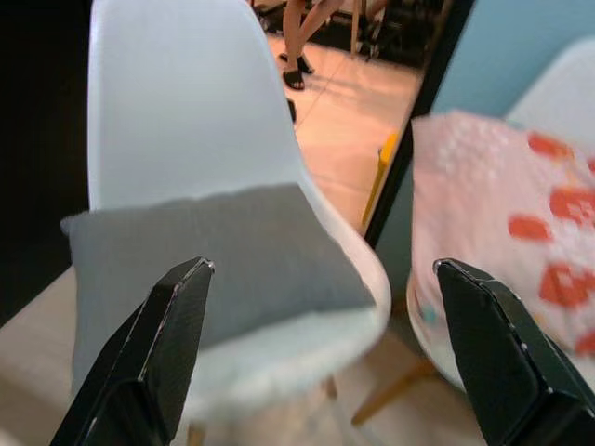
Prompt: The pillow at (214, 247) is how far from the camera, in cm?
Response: 53.3 centimeters

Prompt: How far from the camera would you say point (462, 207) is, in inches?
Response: 22.7 inches

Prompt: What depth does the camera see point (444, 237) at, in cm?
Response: 57.4 centimeters

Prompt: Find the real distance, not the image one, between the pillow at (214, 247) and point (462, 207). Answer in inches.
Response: 14.8 inches

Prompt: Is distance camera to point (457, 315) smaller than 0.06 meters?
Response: no

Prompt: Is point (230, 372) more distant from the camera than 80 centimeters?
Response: no

